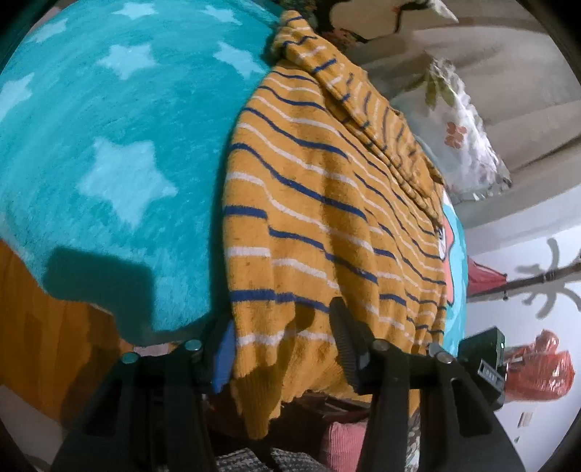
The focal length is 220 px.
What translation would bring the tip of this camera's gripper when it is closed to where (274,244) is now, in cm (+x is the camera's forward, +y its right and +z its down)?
(0.4, -0.8, -3.4)

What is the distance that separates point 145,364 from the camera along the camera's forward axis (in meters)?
0.062

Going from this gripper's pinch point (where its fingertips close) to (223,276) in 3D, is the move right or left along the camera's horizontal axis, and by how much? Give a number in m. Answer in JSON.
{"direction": "left", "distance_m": 0.035}

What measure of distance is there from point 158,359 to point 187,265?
5.3 cm

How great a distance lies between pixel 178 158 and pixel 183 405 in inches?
4.83

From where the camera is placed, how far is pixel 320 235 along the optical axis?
0.161m

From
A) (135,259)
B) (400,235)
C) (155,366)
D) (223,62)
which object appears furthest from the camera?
(400,235)

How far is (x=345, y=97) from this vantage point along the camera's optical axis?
0.203 meters

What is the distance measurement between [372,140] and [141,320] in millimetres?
286

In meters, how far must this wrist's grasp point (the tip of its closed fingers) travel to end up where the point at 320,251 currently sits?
0.045

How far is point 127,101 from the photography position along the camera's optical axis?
9.5 cm

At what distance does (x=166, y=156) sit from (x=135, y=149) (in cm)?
2.1

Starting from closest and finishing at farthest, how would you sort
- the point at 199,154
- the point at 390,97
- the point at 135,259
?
the point at 135,259, the point at 199,154, the point at 390,97

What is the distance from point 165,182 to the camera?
10.7 cm

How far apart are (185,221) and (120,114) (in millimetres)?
86

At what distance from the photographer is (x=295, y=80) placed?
0.174 meters

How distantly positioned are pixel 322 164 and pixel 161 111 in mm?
123

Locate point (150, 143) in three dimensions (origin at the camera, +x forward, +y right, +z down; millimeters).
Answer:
(104, -81, -58)

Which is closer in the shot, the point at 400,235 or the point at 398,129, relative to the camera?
the point at 400,235

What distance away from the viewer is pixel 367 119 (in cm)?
22.7

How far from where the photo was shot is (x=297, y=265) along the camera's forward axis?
0.141 m

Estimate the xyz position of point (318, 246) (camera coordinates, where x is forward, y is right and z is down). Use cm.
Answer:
(15.4, 2.1, 0.3)

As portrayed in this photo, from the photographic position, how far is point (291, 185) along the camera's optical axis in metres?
0.153

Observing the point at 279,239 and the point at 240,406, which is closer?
the point at 240,406

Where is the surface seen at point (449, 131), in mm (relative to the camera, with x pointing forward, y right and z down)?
(391, 399, -274)

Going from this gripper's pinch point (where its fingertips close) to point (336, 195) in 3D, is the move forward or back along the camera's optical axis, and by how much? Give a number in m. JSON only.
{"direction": "forward", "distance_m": 0.028}

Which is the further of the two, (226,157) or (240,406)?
(226,157)
